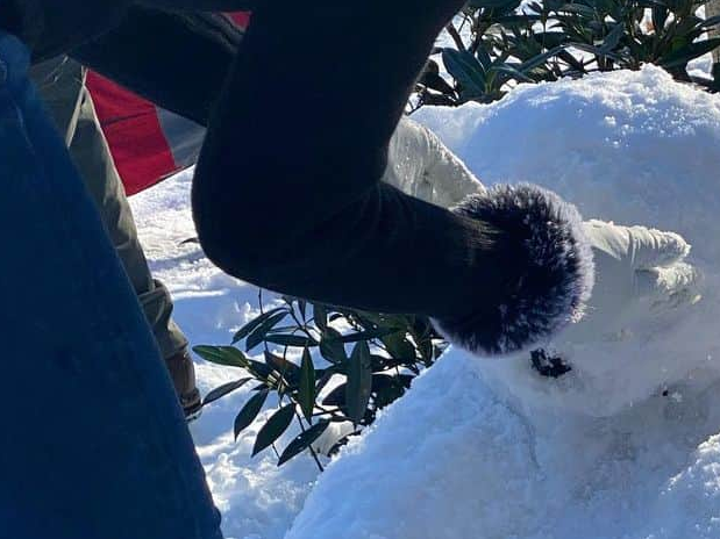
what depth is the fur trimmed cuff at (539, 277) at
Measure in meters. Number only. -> 1.39
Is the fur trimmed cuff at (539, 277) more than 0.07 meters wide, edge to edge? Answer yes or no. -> Yes.
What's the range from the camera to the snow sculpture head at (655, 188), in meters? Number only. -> 1.63
